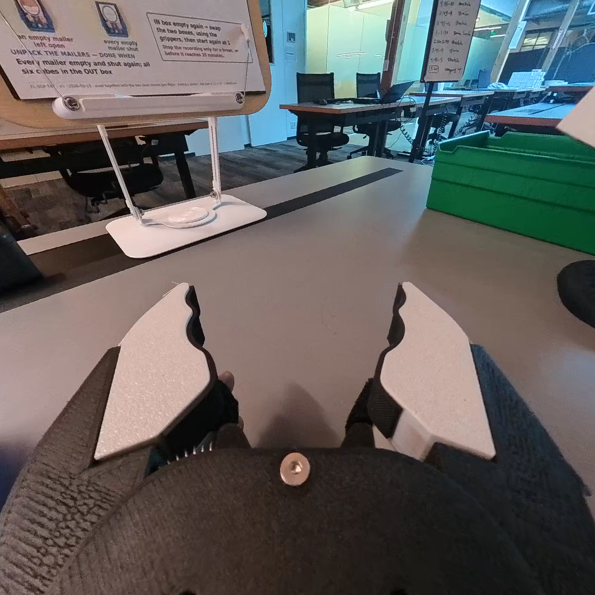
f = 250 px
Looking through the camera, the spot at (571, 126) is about 0.32 metres away.
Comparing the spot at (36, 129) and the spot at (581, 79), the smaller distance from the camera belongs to the spot at (36, 129).
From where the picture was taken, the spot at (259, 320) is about 0.24 metres away.
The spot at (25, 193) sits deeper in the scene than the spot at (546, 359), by 2.60 metres.
